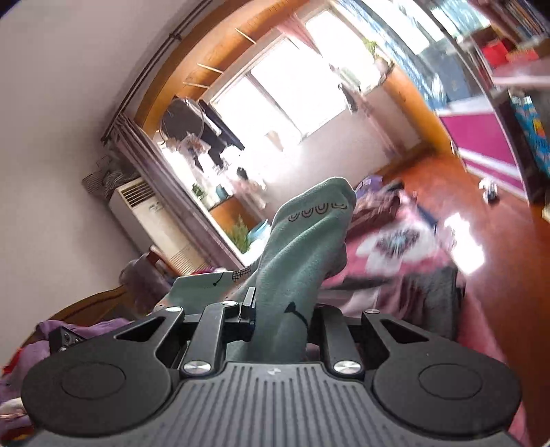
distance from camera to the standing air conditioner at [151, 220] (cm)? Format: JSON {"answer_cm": 216.1}
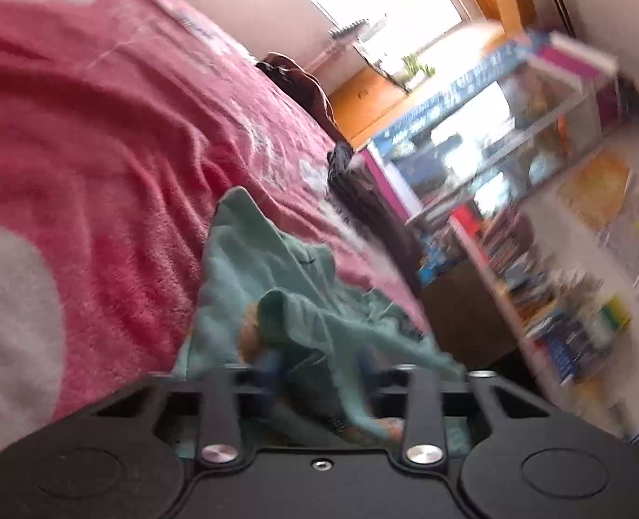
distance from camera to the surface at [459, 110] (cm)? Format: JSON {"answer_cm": 190.7}
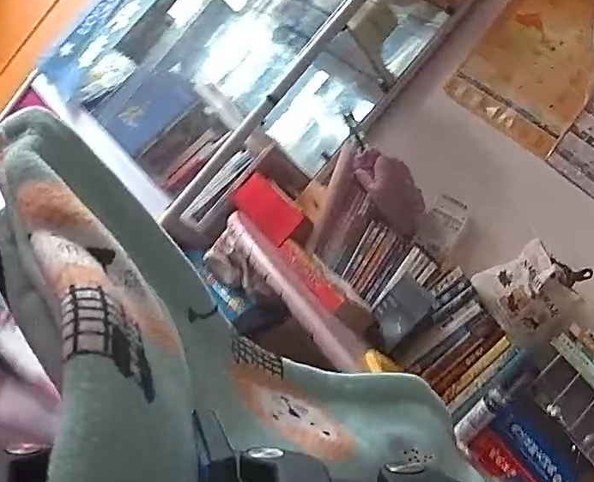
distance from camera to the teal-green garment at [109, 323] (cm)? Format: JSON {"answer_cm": 12.6}
